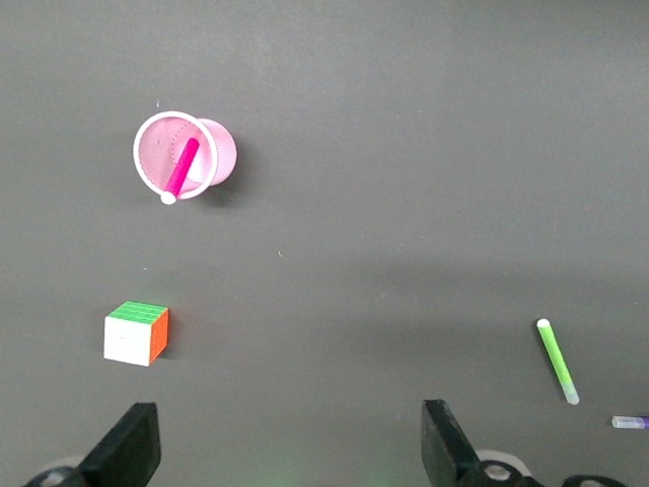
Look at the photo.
(1) The surface at 103,411 to the surface at 186,135, how far?
Solution: 0.437 metres
(2) Which is farther out, the surface at 103,411 or the surface at 445,233?
Solution: the surface at 103,411
(3) Find the depth of the surface at 186,135.
Solution: 0.531 metres
(4) Give the 3D distance separating the surface at 445,233 and the surface at 45,161.
Solution: 0.522 metres
(5) What depth would a depth sensor at the camera report for the surface at 330,278?
Solution: 0.594 metres
(6) Find the distance between the surface at 63,165 and the camera.
Solution: 0.579 metres
(7) What depth would a depth sensor at the camera report for the surface at 45,161?
Solution: 0.579 metres
